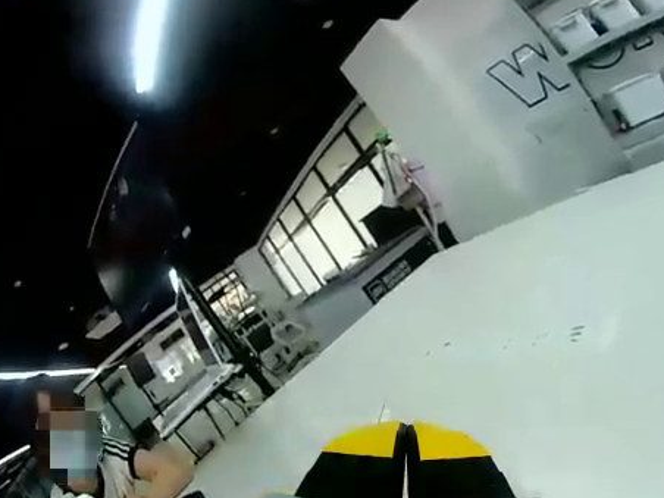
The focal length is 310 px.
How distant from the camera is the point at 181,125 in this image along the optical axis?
8.100 ft

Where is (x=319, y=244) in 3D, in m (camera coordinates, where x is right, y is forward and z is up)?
(-0.210, 5.199, 0.074)

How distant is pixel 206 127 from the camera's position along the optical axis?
2714mm

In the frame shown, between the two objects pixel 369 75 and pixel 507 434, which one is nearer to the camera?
pixel 507 434

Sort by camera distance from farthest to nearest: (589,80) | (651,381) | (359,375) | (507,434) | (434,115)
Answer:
(434,115) > (589,80) > (359,375) > (507,434) > (651,381)

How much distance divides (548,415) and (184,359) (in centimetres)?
596.2

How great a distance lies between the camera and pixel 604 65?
1.308m

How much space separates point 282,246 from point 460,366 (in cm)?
543.0

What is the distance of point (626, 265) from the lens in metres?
0.260

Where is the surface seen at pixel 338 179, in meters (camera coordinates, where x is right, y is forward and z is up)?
(0.073, 4.286, 0.966)

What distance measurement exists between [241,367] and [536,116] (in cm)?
260.8

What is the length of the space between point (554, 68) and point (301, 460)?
2750 millimetres

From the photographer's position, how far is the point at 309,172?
183.07 inches

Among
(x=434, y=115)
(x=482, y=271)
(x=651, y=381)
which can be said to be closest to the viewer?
(x=651, y=381)

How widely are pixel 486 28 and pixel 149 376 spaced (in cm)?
481.5

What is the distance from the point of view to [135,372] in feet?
9.149

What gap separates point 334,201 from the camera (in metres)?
4.576

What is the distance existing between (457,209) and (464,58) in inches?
54.04

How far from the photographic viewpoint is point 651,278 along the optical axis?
20.3 cm

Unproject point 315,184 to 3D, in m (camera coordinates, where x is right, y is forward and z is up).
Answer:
(-0.276, 4.682, 0.984)

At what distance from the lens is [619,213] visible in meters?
0.388

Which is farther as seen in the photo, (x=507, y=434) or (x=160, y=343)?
(x=160, y=343)
